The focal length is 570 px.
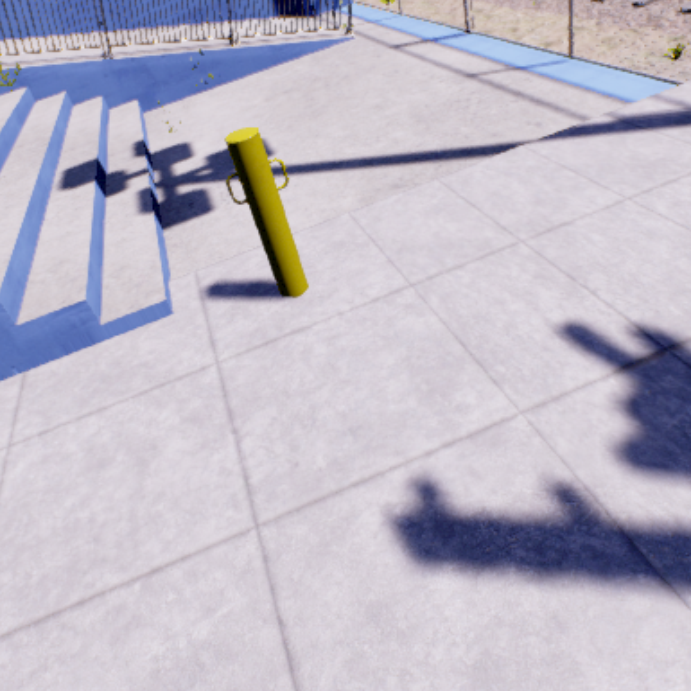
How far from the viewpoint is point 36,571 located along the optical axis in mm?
2817

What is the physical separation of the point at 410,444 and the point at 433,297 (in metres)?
1.14

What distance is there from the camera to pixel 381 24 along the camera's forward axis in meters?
9.90

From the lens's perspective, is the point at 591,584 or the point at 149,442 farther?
the point at 149,442

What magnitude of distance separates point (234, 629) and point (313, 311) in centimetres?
199

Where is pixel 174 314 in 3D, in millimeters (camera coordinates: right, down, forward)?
(-1281, -245, 4197)

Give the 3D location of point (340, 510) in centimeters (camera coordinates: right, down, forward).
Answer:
(-4, 73, 272)

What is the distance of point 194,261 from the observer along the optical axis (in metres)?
4.94

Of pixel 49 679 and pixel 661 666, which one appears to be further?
pixel 49 679

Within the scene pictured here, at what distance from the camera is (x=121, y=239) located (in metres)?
5.05

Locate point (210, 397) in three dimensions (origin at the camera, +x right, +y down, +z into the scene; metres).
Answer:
(-0.82, 0.29, 3.46)

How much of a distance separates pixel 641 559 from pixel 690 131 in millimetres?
3645

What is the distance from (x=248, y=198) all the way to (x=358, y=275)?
98 centimetres

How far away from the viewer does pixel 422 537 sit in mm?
2552

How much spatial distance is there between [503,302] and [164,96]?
7.89 meters

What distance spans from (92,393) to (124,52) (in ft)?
25.1

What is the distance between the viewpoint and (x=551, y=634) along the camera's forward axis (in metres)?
2.20

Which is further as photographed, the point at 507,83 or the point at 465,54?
the point at 465,54

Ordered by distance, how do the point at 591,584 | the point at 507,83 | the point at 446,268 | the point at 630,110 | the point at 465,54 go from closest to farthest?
the point at 591,584 < the point at 446,268 < the point at 630,110 < the point at 507,83 < the point at 465,54

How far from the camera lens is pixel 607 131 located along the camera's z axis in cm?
480

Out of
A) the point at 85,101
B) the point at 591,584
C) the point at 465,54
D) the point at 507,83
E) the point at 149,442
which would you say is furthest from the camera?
the point at 85,101

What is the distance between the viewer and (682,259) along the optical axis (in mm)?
3466

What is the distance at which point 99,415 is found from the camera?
355 centimetres
